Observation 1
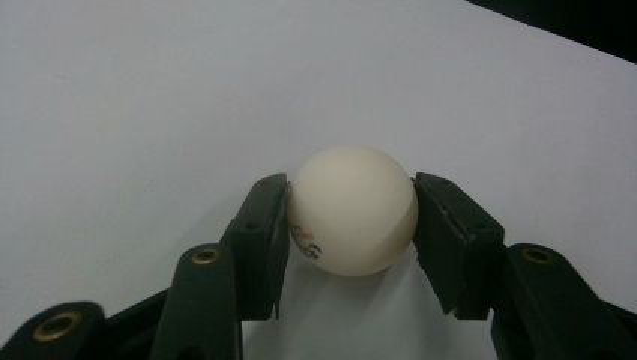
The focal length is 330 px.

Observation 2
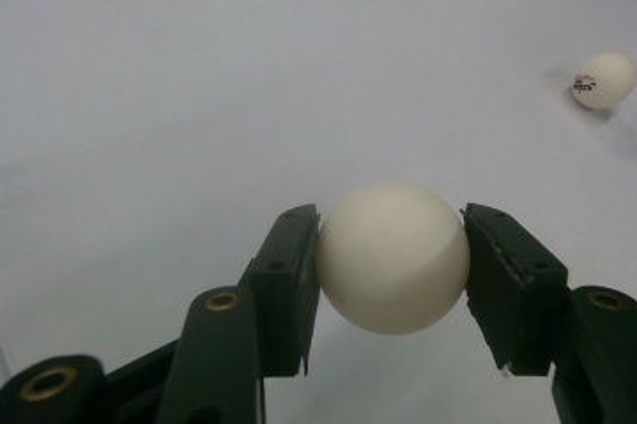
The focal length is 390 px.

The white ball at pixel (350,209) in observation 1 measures 1.3 inches across.
